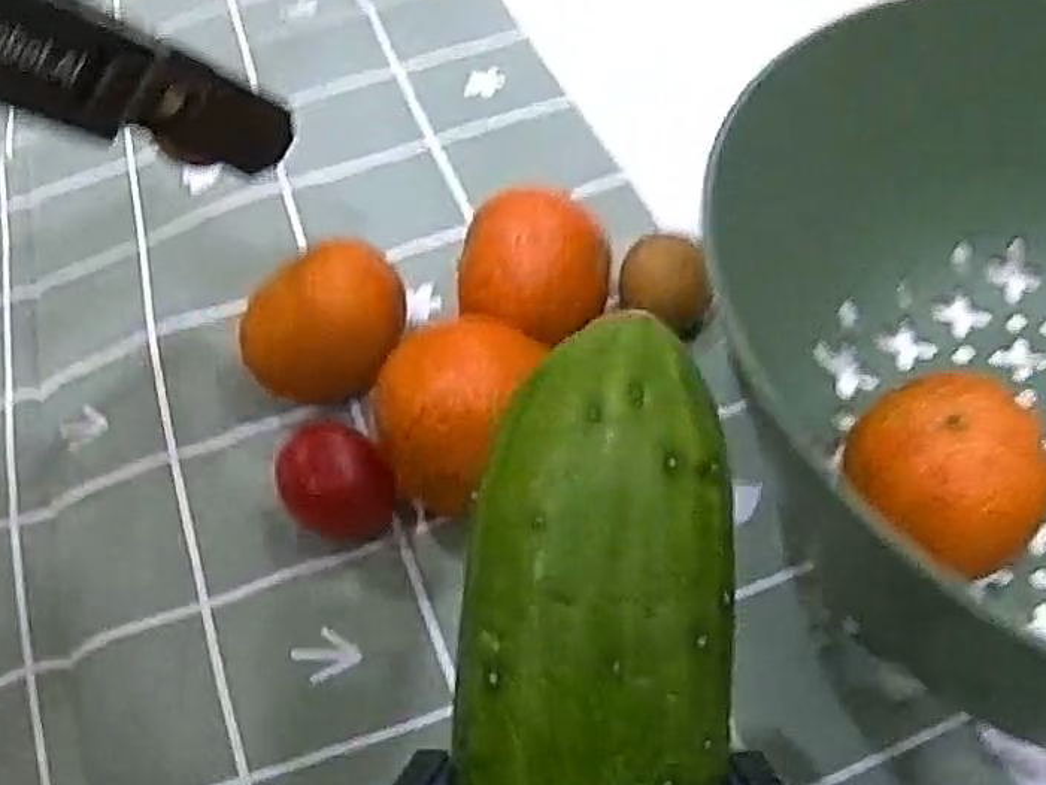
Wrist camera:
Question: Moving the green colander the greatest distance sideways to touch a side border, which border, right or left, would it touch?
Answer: left

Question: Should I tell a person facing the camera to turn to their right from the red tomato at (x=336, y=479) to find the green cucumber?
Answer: no

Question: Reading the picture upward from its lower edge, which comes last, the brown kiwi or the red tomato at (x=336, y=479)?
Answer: the brown kiwi

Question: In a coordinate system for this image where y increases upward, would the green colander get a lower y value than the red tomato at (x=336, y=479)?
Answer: no

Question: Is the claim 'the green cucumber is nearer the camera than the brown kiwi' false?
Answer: no

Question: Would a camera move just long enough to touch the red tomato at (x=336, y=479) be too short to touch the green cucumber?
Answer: no

